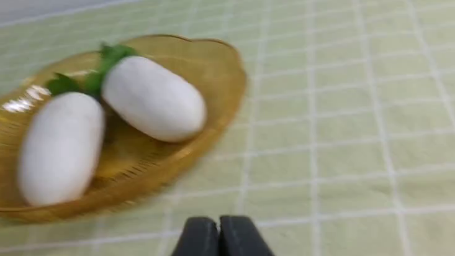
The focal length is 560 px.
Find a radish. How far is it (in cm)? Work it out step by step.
Pixel: (62, 143)
Endpoints: (27, 132), (97, 160)
Size in pixels = sqrt((97 - 27)^2 + (160 - 132)^2) = 75 px
Real size ≈ 5.8 cm
Distance from the camera = focal length * real size / size in pixels = 560 * 5.8 / 75 = 43.3 cm
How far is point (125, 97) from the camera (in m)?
0.45
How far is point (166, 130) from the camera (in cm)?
42.9
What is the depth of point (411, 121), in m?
0.40
